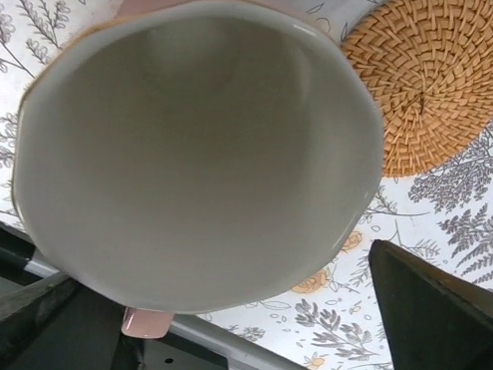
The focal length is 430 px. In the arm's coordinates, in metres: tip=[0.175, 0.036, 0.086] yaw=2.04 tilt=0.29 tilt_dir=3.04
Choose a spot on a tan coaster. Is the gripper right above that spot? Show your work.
Tan coaster: at (426, 50)
Where the gripper would land: (225, 134)
Gap right in the picture ≈ 0.097 m
Gap up in the picture ≈ 0.038 m
Picture right, in the arm's axes = (cos(yaw), sin(yaw)) = (cos(2.04), sin(2.04)) = (-0.452, 0.892)
Picture up, in the arm's axes = (-sin(yaw), cos(yaw)) = (-0.892, -0.452)
Move = gap right × picture right + gap up × picture up = 0.097 × (-0.452, 0.892) + 0.038 × (-0.892, -0.452) = (-0.078, 0.069) m
Goal = tip + move = (0.175, 0.036) + (-0.078, 0.069) = (0.097, 0.105) m
Length of the move = √((-0.078)² + 0.069²) = 0.104 m
Lined up (within 0.02 m)? 0.104 ≥ 0.02, so no
